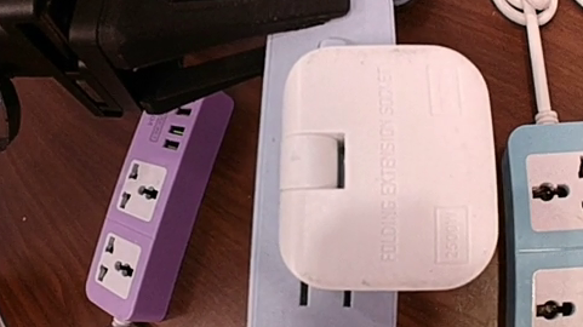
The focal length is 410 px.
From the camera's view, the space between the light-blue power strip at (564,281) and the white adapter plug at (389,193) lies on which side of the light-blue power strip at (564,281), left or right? left
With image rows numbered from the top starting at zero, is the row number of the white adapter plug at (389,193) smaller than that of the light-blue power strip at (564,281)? yes
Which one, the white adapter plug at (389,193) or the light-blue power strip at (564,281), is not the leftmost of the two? the light-blue power strip
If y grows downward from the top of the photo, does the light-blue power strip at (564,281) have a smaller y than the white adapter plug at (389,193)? no
